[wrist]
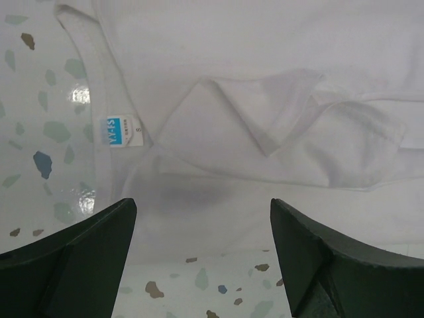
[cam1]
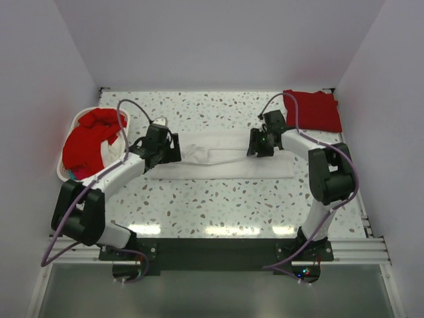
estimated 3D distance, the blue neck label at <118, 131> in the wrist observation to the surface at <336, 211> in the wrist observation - 8.1 inches
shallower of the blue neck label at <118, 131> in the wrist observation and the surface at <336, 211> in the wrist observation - the blue neck label at <118, 131> in the wrist observation
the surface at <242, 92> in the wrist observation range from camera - 8.4 inches
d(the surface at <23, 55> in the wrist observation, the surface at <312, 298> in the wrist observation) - 9.3 inches
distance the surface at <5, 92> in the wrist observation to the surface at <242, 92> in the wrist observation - 7.1 inches
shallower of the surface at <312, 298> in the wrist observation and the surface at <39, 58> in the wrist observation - the surface at <312, 298> in the wrist observation
